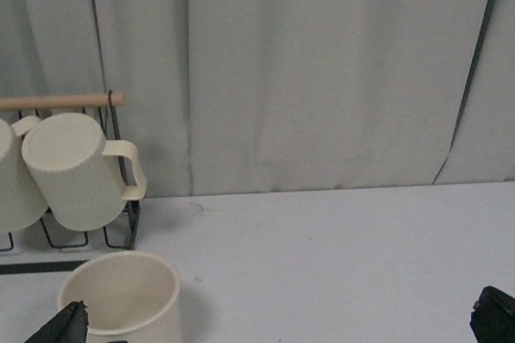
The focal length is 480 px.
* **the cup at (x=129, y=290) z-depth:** 42.0 centimetres
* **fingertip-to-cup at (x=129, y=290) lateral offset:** 9.2 centimetres left
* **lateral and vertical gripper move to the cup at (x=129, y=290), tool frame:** 9.2 centimetres left; 21.2 centimetres down
